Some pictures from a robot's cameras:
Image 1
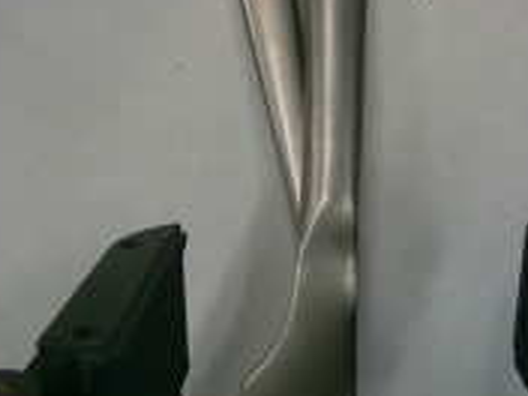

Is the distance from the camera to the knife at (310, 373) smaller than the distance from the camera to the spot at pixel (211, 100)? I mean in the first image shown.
Yes

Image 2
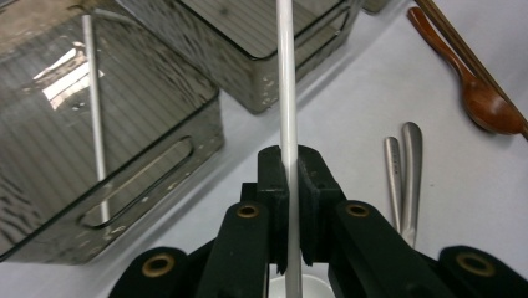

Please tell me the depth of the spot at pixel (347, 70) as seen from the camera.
28.7 cm

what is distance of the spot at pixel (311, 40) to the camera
23.0 cm

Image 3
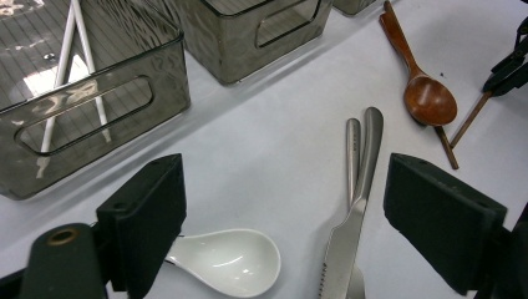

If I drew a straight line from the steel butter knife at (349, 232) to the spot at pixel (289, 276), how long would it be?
5.3 cm

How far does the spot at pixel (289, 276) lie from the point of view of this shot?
18.9 cm

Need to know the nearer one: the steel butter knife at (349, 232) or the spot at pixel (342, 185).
The steel butter knife at (349, 232)

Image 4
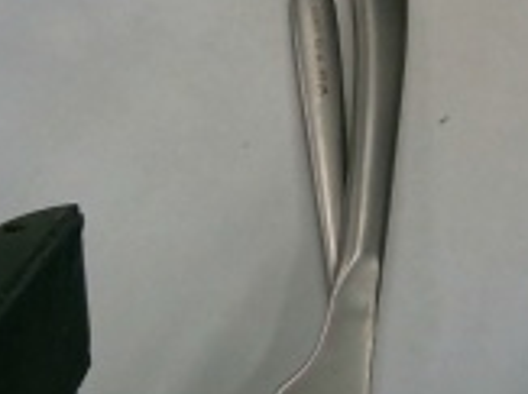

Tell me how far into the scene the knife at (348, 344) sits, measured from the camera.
15.6 cm

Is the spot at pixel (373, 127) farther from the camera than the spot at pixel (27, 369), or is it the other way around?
The spot at pixel (373, 127)

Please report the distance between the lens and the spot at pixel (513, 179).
19.0 cm

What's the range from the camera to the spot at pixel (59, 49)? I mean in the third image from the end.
28.1 cm

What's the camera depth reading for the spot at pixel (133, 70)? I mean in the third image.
17.5 cm

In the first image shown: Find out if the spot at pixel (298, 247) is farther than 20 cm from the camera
No

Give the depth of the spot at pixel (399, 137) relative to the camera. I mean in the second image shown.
25.6 cm

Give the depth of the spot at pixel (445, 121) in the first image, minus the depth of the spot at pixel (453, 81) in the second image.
-15.1 cm

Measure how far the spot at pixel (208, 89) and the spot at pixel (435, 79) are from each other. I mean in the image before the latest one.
25.5 cm

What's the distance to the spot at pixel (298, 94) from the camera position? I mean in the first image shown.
13.6 cm

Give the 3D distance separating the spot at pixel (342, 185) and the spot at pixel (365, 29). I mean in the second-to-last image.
22.1 cm

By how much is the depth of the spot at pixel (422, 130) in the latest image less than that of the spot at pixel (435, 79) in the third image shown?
11.4 cm

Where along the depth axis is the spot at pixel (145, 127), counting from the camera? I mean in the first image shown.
13.6 cm

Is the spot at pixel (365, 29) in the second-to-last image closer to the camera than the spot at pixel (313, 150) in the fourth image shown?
No

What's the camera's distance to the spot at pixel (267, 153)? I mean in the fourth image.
18.5 cm

